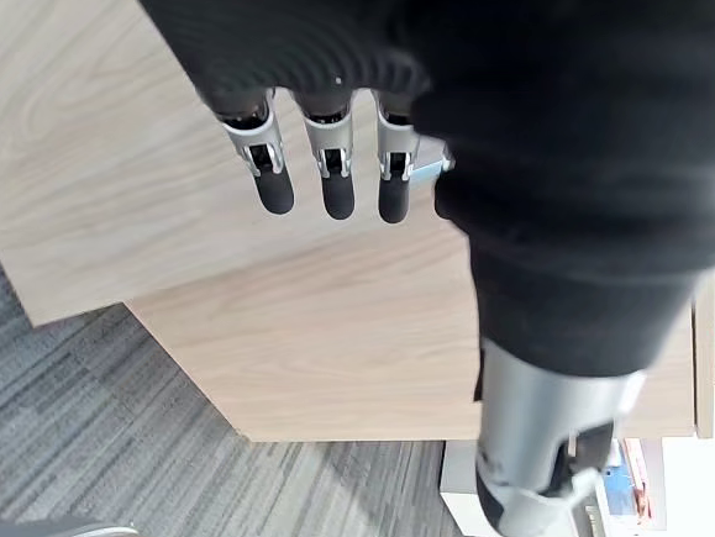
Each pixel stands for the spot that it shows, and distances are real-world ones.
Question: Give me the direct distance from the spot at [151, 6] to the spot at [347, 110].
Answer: About 6.5 cm, straight-line.

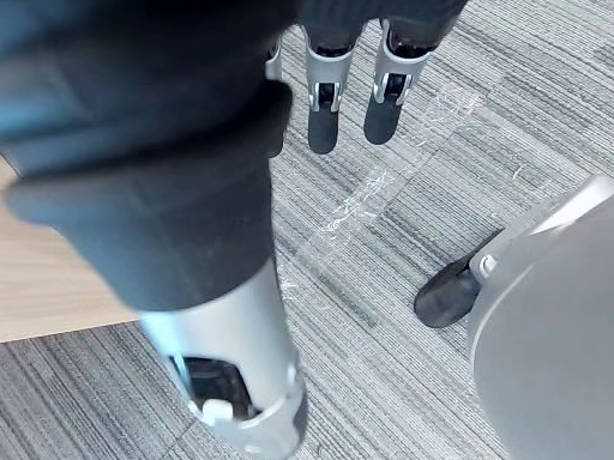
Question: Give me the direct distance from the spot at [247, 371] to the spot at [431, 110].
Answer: About 61.6 cm, straight-line.

